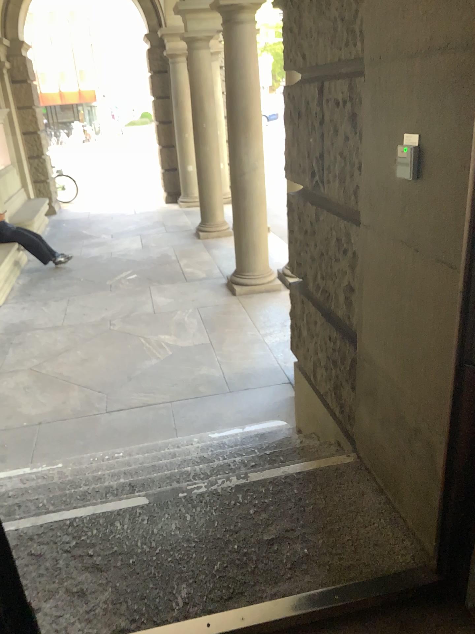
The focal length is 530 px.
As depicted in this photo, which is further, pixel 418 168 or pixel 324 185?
pixel 324 185

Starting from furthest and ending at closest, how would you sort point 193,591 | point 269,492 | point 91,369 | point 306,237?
1. point 91,369
2. point 306,237
3. point 269,492
4. point 193,591

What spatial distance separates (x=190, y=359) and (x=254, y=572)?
3222 millimetres

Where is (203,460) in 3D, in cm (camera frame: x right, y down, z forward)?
(-16, 74, 261)

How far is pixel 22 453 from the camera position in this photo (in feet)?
11.9

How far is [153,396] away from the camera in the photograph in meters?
4.26

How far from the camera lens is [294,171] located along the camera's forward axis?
2.44 metres

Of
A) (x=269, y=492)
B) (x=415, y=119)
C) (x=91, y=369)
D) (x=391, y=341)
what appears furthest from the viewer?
(x=91, y=369)

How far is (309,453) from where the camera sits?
2.42 metres

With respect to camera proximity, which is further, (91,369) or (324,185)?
(91,369)

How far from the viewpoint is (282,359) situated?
4.67 metres

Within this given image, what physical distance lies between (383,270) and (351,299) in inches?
15.6

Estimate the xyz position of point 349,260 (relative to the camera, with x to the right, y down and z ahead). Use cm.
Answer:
(45, -20, 212)

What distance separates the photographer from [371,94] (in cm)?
163

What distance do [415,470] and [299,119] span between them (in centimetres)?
150

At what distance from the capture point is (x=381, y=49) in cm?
153

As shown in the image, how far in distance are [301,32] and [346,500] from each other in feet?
6.09

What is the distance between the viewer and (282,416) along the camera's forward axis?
12.5 ft

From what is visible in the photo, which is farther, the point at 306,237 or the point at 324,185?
the point at 306,237

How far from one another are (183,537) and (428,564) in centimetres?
79

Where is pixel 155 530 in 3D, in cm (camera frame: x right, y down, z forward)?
(-28, 77, 186)

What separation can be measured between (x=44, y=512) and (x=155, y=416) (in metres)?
1.87

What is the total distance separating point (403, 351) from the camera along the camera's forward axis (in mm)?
1670
